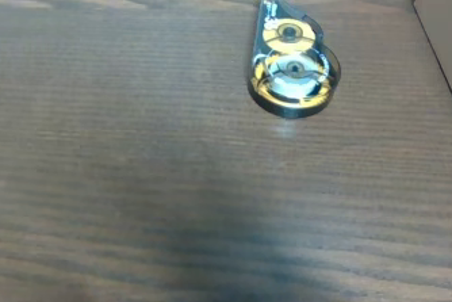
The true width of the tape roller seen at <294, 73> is 45 millimeters.
